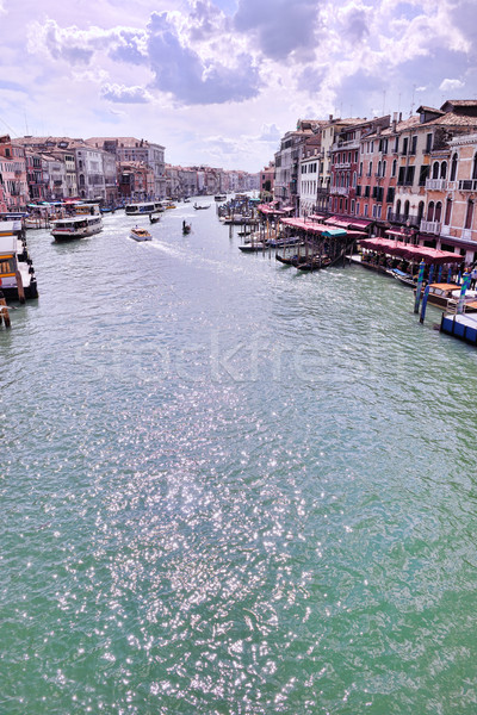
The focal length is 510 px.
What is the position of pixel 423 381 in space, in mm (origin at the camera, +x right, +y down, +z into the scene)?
(7572, 998, 20953)

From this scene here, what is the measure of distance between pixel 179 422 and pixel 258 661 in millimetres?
9221

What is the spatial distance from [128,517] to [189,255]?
151 feet

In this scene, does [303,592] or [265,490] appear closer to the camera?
[303,592]

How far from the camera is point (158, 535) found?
12.3m

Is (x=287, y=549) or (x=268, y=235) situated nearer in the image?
(x=287, y=549)

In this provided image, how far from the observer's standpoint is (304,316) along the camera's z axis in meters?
30.7

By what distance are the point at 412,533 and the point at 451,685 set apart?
12.8ft

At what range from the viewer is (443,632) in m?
9.91

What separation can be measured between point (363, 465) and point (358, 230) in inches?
1552

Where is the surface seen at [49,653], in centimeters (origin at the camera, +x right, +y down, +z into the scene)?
(-347, 544, 941)

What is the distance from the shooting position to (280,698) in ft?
28.4

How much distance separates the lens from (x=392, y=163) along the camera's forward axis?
150 ft

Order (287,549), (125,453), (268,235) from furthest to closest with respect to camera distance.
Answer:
1. (268,235)
2. (125,453)
3. (287,549)

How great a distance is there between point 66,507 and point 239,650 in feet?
20.0

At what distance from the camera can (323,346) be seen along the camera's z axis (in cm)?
2525

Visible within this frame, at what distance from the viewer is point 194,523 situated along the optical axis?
12766 millimetres

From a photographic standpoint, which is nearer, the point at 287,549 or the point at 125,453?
the point at 287,549

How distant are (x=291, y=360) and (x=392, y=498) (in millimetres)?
10360

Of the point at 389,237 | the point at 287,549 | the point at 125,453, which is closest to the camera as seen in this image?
the point at 287,549

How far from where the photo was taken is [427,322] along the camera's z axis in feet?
95.0

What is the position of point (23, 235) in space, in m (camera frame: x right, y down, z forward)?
(-24.71, -14.03, 58.91)

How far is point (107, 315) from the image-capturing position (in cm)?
3103
